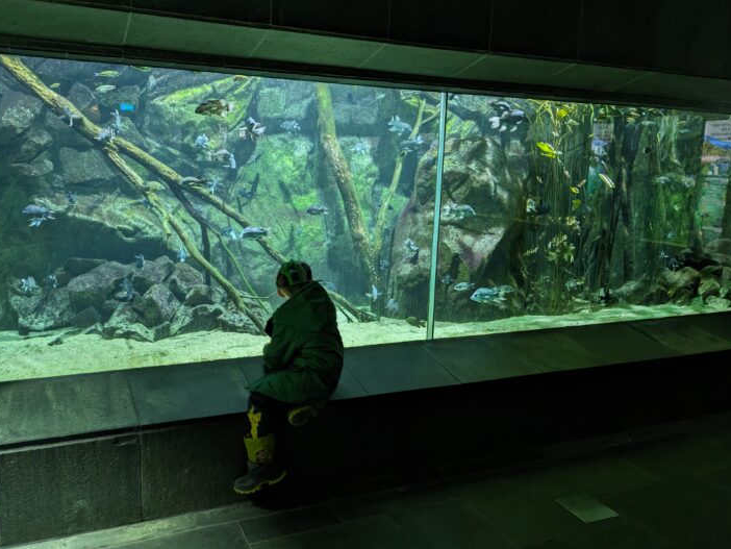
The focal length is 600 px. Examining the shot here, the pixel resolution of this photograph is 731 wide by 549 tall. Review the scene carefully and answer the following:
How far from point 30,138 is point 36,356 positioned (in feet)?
4.92

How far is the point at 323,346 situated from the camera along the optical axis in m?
3.66

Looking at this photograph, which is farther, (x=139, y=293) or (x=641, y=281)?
(x=641, y=281)

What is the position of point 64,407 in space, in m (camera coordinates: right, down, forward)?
(-1.82, 0.81, 3.56)

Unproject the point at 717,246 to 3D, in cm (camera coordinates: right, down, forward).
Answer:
(395, -31, 678)

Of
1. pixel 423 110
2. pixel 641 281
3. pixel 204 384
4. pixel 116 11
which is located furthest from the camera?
pixel 641 281

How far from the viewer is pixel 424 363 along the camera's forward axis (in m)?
4.72

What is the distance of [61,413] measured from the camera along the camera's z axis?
3.51m

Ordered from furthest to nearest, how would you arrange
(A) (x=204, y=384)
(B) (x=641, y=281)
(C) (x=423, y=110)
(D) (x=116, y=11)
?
(B) (x=641, y=281)
(C) (x=423, y=110)
(A) (x=204, y=384)
(D) (x=116, y=11)

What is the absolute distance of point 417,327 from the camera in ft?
17.4

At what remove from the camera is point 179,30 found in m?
3.45

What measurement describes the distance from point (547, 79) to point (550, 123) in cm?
90

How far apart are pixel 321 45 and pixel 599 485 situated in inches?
143

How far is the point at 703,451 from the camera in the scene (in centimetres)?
499

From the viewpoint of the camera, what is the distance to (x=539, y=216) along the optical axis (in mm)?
5783

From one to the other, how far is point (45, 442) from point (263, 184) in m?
2.50

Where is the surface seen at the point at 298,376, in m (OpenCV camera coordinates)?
(-0.41, 0.62, 3.60)

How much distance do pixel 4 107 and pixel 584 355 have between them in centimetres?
477

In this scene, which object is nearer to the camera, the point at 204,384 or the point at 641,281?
the point at 204,384

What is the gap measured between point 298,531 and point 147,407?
120cm

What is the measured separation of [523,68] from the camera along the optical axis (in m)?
4.50

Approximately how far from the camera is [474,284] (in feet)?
18.2

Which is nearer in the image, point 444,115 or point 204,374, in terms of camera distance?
point 204,374
